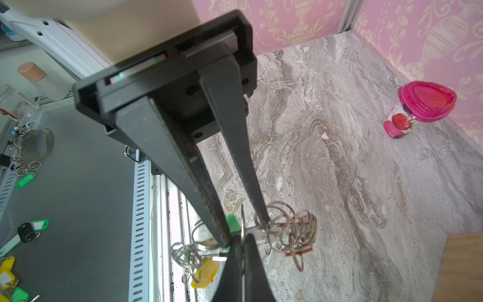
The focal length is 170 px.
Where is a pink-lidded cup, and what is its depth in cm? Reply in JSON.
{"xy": [426, 102], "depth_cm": 35.0}
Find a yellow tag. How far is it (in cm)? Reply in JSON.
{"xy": [208, 276], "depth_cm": 12.0}
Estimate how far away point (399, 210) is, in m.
0.361
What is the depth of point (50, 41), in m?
0.271
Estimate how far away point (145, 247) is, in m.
0.368
